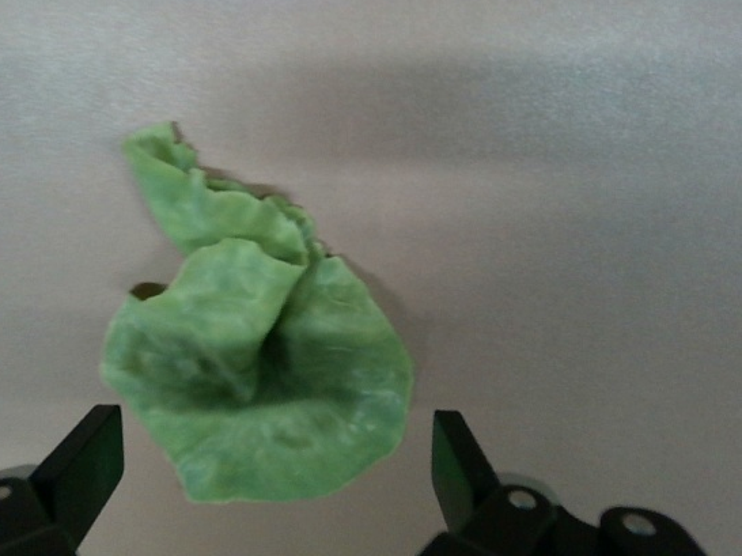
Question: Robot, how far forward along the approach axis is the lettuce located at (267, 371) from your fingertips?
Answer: 2.5 centimeters.

